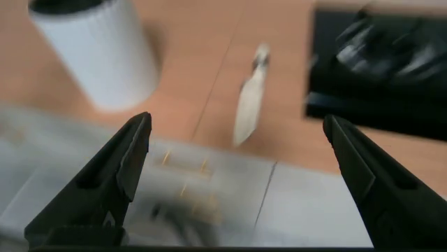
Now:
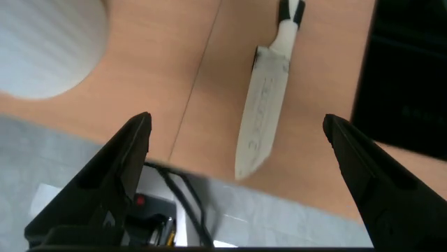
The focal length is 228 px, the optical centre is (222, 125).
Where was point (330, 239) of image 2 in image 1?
out of view
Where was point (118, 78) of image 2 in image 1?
[162, 93]
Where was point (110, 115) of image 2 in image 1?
[156, 113]
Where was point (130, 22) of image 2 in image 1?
[171, 64]
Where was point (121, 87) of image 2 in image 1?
[164, 97]
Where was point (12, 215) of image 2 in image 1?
out of view
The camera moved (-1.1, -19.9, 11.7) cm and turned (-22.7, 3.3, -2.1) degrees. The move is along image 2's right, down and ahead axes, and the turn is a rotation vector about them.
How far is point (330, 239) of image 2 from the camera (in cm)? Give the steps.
Same point in image 1: out of view, so can't triangulate
Depth by eye ≈ 88.6 cm
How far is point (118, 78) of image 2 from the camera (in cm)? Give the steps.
Same point in image 1: (162, 93)
Lens distortion: small
Corrected for the turn = (162, 93) rotated by (22.7, -3.3, 2.1) degrees = (140, -15)
Shift in y = -15 - 78 = -93 px
Pixels from centre = -15 - 125 = -140 px
Depth = (focal length · move down - pixels from centre · move ahead) / shift = (228 · (-19.9) - (-140) · 11.7) / (-93) = (-4537.2 - (-1638)) / (-93) = -2899.2 / (-93) = 31.2 cm
